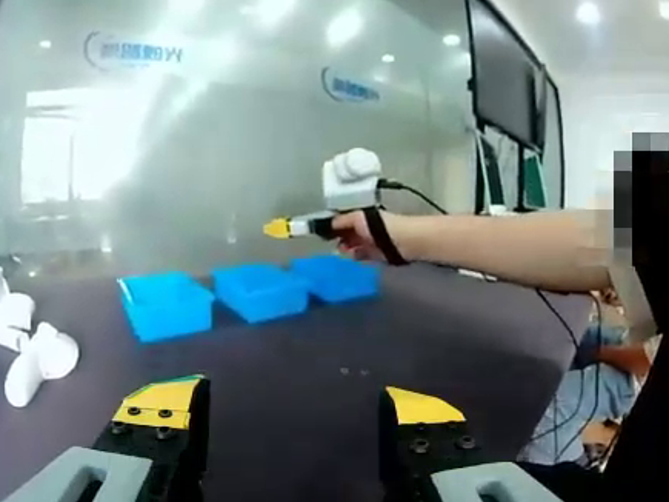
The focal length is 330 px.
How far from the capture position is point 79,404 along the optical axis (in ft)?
0.747

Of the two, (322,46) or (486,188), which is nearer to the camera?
(322,46)

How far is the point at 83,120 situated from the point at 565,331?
3.339 ft

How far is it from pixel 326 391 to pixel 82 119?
0.692 m

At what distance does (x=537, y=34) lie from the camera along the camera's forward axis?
6.127ft

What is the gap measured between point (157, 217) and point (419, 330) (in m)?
0.578

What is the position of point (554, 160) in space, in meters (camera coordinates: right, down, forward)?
(2.092, -0.825, 2.483)

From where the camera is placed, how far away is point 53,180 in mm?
478

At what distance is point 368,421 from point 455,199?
124.1cm

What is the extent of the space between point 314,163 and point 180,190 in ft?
1.217

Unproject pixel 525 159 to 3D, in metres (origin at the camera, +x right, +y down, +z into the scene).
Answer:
(0.923, -0.429, 1.332)

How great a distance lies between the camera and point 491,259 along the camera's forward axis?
341mm

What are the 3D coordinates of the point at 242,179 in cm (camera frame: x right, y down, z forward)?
(-22.1, -17.3, 75.4)

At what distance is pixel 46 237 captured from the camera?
48.6 cm

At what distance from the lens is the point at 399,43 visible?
1018 mm

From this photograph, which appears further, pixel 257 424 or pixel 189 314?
pixel 189 314

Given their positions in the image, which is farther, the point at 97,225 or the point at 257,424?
the point at 97,225

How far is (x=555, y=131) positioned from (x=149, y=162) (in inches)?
131.38

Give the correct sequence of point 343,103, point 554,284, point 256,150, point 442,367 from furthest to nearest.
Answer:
point 343,103 → point 256,150 → point 442,367 → point 554,284

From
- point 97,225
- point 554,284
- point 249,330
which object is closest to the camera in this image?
point 554,284

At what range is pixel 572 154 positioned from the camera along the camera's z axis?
2595 mm

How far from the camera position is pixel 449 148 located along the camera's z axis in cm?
127.0

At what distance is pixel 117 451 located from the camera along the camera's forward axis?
0.187 ft
